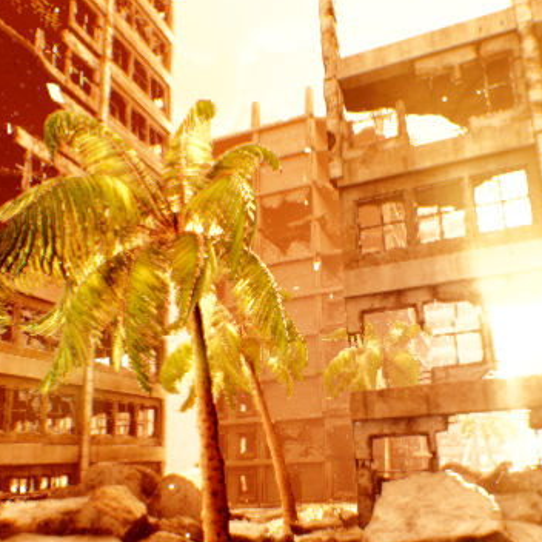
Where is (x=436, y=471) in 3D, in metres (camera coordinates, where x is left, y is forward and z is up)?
(-3.43, 9.33, -4.16)

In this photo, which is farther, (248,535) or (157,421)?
(157,421)

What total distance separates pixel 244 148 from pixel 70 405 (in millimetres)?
21622

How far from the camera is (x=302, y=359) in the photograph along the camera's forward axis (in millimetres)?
19538

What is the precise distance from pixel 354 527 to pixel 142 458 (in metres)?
11.3

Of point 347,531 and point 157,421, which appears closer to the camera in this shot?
point 347,531

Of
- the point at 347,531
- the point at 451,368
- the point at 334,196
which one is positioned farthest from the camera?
the point at 334,196

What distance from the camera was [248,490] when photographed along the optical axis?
137 feet

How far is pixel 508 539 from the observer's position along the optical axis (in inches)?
259

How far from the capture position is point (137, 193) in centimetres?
749

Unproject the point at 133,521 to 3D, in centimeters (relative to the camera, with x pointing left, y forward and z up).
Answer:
(339, 1195, -626)

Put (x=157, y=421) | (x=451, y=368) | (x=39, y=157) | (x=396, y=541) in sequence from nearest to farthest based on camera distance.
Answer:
(x=396, y=541) → (x=451, y=368) → (x=39, y=157) → (x=157, y=421)

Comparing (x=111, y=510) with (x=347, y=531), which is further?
(x=347, y=531)

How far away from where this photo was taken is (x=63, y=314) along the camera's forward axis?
34.3 ft

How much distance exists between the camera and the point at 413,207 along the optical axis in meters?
12.3

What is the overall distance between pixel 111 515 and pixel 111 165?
8.43 meters

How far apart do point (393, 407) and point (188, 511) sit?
8.86m

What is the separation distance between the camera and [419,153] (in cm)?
1249

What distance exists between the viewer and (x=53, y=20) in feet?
92.2

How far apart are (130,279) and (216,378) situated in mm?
17003

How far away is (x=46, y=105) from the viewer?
28993 millimetres

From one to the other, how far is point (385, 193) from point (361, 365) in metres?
14.4

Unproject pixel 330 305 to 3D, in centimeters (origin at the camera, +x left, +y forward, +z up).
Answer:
(-501, 4001, -302)
